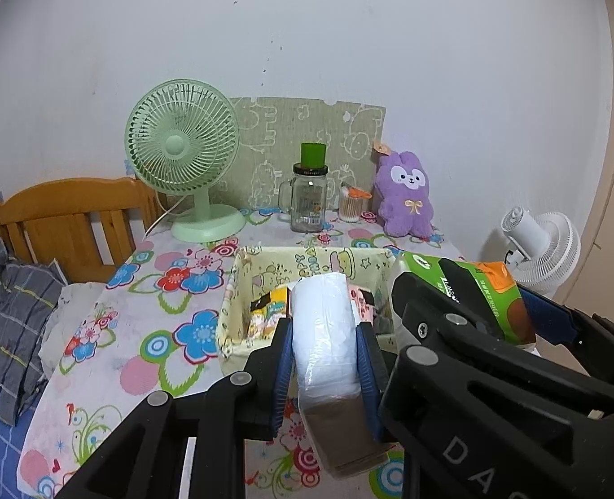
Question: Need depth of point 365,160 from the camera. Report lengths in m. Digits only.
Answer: 0.665

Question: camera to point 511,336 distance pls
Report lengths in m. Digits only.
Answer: 0.096

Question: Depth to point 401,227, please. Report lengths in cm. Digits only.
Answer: 58.9

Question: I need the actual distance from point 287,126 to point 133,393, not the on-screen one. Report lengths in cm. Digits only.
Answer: 60.9

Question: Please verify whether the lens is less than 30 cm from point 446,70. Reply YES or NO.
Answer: NO.

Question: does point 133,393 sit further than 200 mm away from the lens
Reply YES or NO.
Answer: YES.

